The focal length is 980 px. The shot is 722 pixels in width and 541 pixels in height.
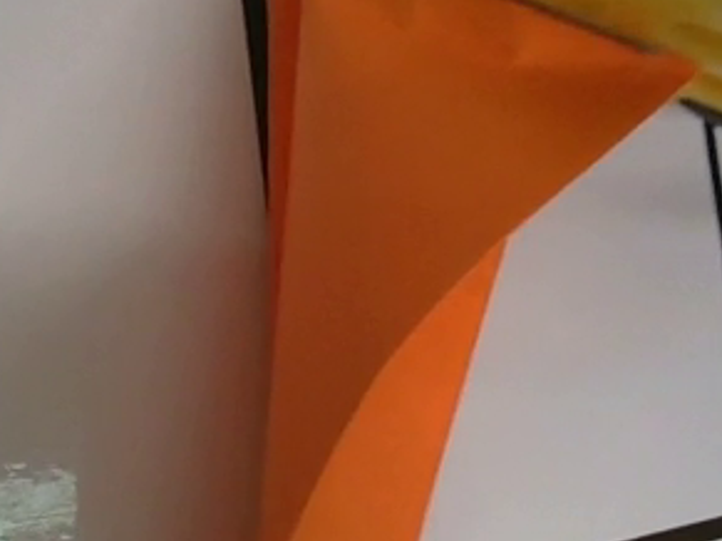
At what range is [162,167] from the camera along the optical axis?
0.124 metres

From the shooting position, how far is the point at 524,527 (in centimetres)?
14.9

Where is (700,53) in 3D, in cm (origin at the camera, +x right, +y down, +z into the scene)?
(3.4, -2.2, 10.5)

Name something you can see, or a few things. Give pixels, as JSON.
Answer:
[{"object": "narrow orange strip", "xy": [356, 400]}]

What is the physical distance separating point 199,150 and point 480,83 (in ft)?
0.124

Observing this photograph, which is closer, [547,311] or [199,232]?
[199,232]

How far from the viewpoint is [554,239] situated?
0.165 m

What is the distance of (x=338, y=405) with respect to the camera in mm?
110

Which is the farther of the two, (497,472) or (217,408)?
(497,472)

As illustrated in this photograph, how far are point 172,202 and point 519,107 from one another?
0.044m

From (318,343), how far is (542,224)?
6.3cm

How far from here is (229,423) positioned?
12.2cm

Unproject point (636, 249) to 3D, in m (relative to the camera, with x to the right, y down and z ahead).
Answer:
(0.048, -0.003, 0.177)

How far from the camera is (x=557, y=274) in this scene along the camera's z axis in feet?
0.537

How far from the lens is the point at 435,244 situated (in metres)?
0.106

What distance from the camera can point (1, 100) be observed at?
11.3 cm

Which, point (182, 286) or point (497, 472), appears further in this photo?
point (497, 472)

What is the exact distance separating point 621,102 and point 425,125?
0.021m
